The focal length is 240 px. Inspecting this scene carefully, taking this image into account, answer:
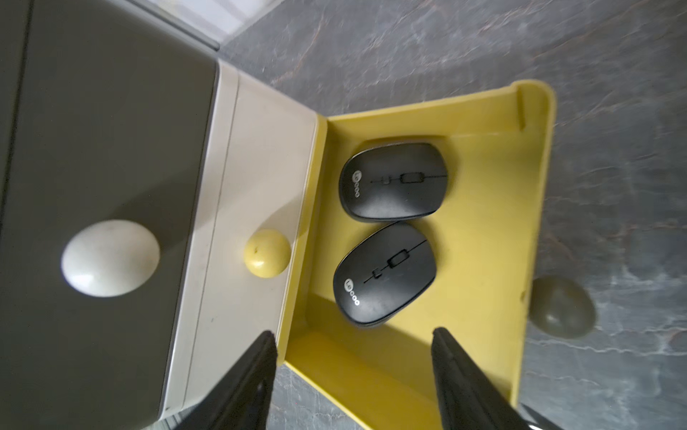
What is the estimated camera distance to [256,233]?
0.155m

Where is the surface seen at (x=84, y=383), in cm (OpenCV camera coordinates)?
(-11.1, 6.7, 10.8)

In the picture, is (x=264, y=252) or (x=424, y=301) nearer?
(x=264, y=252)

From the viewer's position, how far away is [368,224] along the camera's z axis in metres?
0.231

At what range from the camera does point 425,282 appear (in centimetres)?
17.6

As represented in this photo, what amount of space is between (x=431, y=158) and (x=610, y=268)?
4.52 inches

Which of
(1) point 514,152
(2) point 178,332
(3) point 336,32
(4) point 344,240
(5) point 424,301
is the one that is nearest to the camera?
(2) point 178,332

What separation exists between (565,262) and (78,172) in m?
0.242

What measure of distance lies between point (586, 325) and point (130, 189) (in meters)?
0.235

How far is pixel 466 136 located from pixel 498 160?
1.13 inches

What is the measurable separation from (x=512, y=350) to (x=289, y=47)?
0.417 m

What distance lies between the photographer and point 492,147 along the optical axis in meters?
0.171

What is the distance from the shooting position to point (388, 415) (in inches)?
6.43

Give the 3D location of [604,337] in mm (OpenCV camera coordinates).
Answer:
(142, 62, 130)

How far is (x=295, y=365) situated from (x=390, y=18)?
312 mm

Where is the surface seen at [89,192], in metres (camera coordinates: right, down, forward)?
(-0.099, -0.008, 0.096)

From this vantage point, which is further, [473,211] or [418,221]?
[418,221]

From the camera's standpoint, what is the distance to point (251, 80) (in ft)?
0.455

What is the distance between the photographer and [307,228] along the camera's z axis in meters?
0.190

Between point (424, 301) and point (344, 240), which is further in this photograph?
point (344, 240)

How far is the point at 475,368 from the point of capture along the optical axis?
0.242 feet

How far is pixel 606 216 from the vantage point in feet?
0.434

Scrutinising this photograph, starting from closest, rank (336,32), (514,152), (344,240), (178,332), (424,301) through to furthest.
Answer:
(178,332) < (514,152) < (424,301) < (344,240) < (336,32)
